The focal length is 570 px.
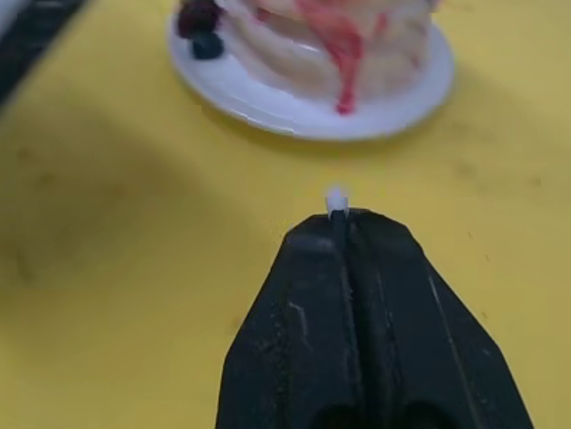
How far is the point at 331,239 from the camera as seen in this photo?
8.2 centimetres

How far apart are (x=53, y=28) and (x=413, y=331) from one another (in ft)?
0.310

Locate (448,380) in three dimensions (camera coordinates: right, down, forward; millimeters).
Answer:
(18, 18, 62)

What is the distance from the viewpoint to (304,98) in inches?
8.39

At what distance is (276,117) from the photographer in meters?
0.212

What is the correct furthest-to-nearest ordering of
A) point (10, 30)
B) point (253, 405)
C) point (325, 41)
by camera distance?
point (325, 41) > point (10, 30) > point (253, 405)

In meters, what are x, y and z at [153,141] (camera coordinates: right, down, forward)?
(-0.051, -0.028, 0.214)

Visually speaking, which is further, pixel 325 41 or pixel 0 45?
pixel 325 41

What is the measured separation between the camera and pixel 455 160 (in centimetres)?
23.2

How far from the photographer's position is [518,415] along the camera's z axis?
0.062m

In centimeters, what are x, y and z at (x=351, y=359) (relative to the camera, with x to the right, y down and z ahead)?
(0.7, 1.6, 6.5)

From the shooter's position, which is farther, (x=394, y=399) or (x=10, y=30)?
(x=10, y=30)

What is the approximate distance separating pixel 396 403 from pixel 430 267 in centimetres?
2.2

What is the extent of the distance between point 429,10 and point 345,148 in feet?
0.202

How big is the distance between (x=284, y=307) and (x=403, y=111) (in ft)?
0.539

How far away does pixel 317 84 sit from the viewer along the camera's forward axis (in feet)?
0.680

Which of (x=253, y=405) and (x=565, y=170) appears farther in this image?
(x=565, y=170)

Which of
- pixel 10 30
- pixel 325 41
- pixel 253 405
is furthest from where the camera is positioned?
pixel 325 41

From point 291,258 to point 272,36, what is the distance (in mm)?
142

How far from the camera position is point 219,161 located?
21.4cm

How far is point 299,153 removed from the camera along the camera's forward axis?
0.727 feet

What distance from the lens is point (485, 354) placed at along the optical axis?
67 mm
